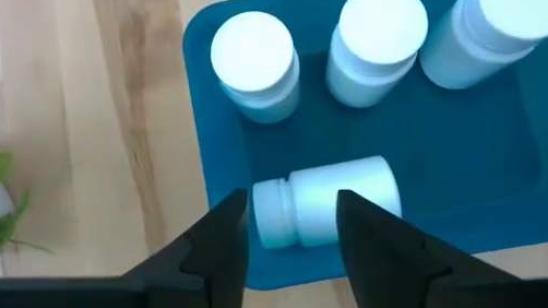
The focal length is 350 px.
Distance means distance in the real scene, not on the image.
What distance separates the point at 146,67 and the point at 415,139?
0.584 ft

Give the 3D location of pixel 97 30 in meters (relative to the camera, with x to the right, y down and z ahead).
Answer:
(-0.122, -0.086, 0.236)

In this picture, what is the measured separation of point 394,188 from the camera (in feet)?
0.56

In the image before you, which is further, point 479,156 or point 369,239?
point 479,156

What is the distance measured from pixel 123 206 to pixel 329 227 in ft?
0.44

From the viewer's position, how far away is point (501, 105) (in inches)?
8.41

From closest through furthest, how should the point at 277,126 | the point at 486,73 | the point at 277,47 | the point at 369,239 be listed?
1. the point at 369,239
2. the point at 277,47
3. the point at 486,73
4. the point at 277,126

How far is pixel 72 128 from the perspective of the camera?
23.2cm

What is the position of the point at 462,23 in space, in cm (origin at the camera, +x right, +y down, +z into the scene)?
(8.7, -6.0, 16.3)

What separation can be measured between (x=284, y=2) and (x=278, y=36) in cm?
3.8

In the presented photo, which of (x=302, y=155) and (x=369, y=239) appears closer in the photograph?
(x=369, y=239)

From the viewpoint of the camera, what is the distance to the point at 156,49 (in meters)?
0.23

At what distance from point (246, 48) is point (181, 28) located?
10.3 cm

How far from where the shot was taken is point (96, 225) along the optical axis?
225mm

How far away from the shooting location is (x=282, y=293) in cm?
21.7

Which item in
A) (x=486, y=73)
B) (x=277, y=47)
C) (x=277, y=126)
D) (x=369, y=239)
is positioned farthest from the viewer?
(x=277, y=126)

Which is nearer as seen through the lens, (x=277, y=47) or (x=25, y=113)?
(x=277, y=47)

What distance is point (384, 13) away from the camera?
0.487 ft

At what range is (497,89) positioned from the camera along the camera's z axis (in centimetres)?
21.5

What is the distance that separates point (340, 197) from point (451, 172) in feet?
0.46

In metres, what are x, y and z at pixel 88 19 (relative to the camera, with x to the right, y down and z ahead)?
(-0.129, -0.094, 0.237)

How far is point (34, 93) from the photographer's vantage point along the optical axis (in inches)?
9.30

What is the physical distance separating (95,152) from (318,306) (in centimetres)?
17.2
